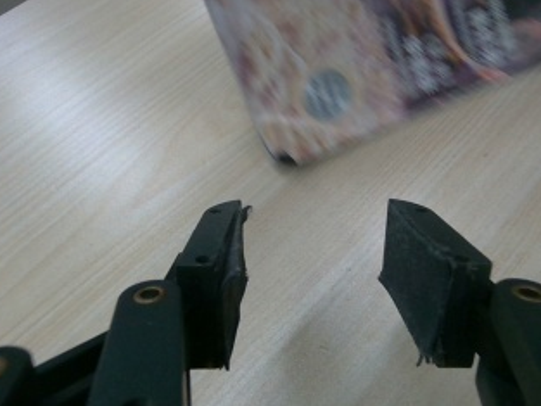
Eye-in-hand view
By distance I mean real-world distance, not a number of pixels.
- How far apart, point to point, are point x=139, y=268 and point x=526, y=171?
- ~16.4 cm.
- Can you tell how far point x=336, y=355 is from the camera?
- ~12.5 cm.
- Estimate the distance that separates point x=210, y=144 and point x=462, y=301.
- ~15.5 cm.
- What's the z-distance of point x=139, y=268 from the camera?
- ~16.6 cm.
- what is distance of point x=14, y=30 to the camera
- ~35.7 cm.
